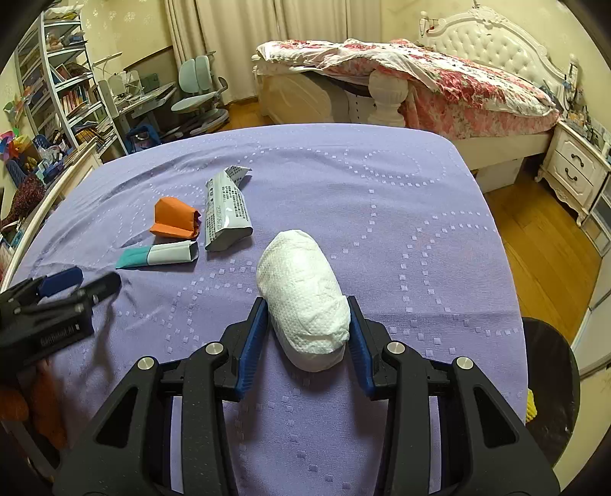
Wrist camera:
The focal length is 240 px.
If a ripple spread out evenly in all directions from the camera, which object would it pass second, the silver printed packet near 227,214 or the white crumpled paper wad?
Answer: The silver printed packet
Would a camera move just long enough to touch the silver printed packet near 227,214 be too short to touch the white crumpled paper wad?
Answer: No
